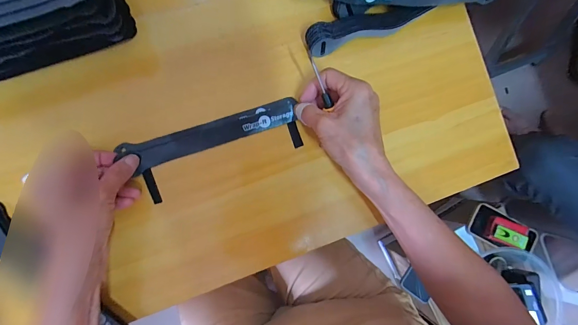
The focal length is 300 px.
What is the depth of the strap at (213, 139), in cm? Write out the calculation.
Edge pixels: (113, 161), (293, 111)
Physical span: about 20.2 cm
Span in the image = sqrt((293 - 113)^2 + (161 - 111)^2) = 187 px
Depth = focal length * physical span / span in the image = 300 * 20.2 / 187 = 32.4 cm
